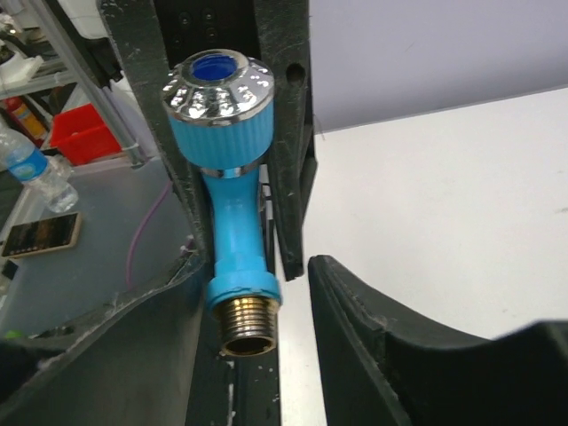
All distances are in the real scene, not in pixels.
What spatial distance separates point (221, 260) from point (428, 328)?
0.085m

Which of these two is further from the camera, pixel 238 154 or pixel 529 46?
pixel 529 46

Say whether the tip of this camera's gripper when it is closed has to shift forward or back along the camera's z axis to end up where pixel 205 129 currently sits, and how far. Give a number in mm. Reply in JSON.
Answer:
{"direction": "back", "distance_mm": 23}

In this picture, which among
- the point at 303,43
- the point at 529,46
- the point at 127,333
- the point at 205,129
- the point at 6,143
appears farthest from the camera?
the point at 529,46

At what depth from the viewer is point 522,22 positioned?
685 mm

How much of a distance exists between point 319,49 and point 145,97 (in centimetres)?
60.9

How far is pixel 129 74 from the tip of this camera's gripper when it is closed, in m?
0.090

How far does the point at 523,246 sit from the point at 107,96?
738mm

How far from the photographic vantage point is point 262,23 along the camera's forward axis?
0.146m

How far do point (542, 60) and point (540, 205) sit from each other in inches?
13.35

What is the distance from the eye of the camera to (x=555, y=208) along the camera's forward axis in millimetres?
576

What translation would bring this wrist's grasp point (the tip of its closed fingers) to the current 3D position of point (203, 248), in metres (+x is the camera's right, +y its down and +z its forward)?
(-0.023, -0.003, 0.009)

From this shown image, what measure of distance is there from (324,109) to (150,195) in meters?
0.399

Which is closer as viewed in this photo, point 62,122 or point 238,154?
point 238,154

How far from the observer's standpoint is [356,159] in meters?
0.717

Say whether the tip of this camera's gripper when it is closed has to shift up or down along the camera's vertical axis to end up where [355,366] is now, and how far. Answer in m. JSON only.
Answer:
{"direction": "down", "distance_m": 0.020}

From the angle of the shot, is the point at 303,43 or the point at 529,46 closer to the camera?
the point at 303,43

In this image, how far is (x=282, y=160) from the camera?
0.160 m

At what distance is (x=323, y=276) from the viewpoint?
12.7cm

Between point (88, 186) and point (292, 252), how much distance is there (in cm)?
79.8

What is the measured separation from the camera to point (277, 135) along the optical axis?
0.520ft

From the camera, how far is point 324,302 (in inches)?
4.75

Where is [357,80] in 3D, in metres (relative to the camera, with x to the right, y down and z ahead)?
(0.141, -0.257, 0.748)

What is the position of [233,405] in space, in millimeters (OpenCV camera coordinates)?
(-64, 244, 482)

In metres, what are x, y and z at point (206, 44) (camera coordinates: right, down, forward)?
(-0.032, -0.068, 0.153)

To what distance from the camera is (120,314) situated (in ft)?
0.264

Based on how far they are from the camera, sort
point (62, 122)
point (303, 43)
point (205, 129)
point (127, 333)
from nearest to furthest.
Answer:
point (127, 333), point (205, 129), point (303, 43), point (62, 122)
